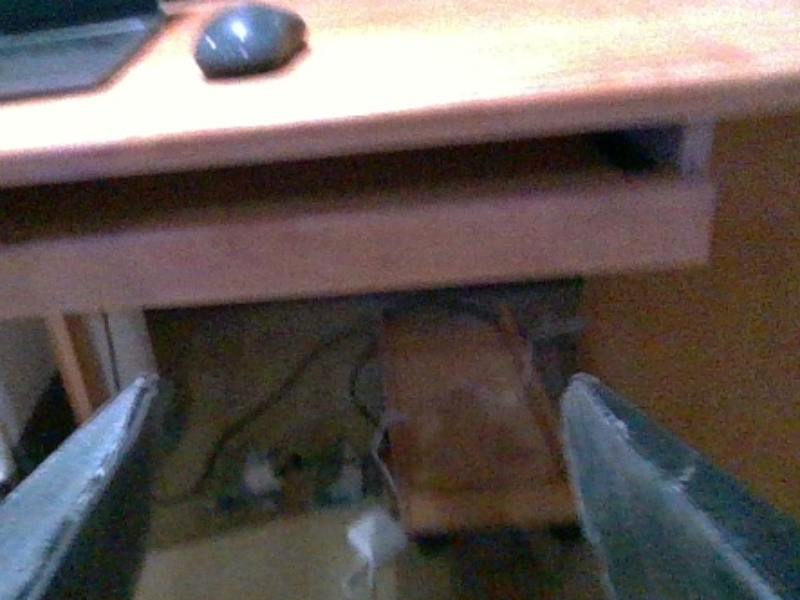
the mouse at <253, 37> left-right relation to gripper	left
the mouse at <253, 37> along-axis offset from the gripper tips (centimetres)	38
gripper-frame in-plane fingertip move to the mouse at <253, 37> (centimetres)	4 left / 5 down
